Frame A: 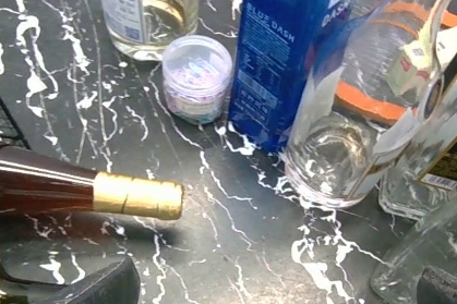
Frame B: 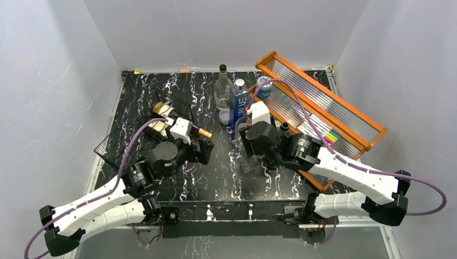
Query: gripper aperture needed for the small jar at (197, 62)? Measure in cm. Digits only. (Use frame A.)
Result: 5.8
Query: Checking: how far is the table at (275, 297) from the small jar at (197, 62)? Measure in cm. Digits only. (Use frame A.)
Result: 20.9
